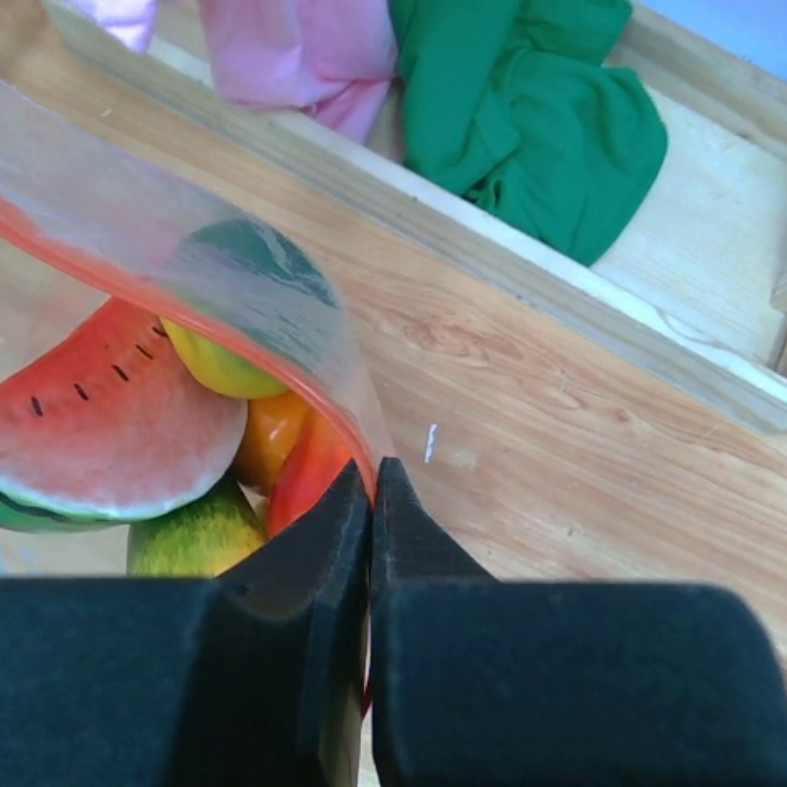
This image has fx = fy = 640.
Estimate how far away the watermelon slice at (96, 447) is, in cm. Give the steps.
Actual span ≈ 6.6 cm
Edge pixels: (33, 363), (150, 517)
Span in pixels = √((150 - 33)² + (517 - 363)²) = 193 px
Depth = focal length × actual span / span in pixels = 640 × 6.6 / 193 = 21.9 cm
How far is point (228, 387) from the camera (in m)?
0.25
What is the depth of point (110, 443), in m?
0.22
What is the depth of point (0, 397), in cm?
20.2
